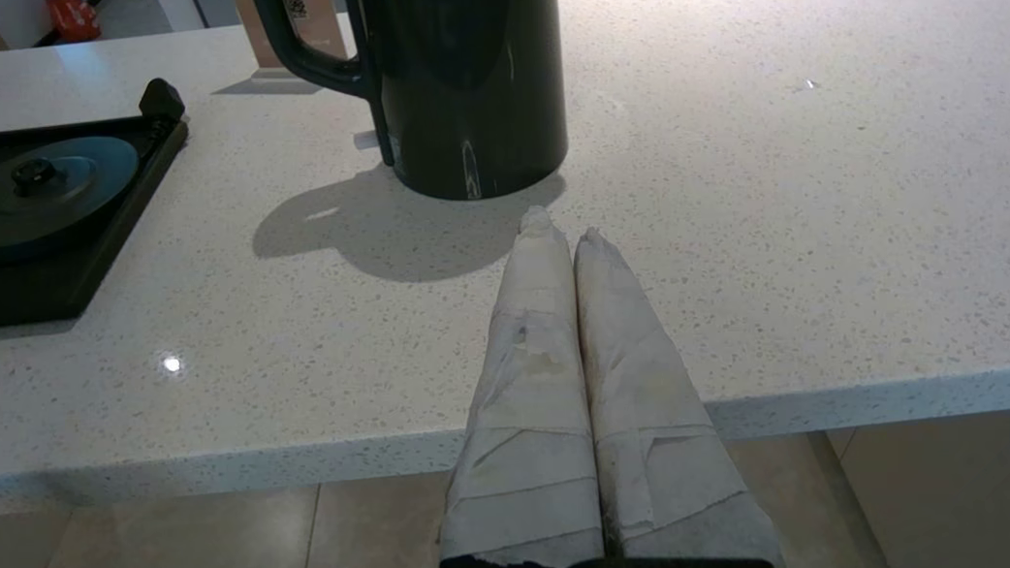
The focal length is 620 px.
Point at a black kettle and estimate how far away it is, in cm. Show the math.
Location: (465, 61)
Edges: (291, 72), (562, 72)
Span in pixels = 562 - 291 = 271 px
Actual span ≈ 18.1 cm
Distance = focal length * actual span / span in pixels = 620 * 18.1 / 271 = 41.4 cm
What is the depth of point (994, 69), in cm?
51.3
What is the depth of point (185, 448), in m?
0.320
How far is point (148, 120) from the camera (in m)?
0.539
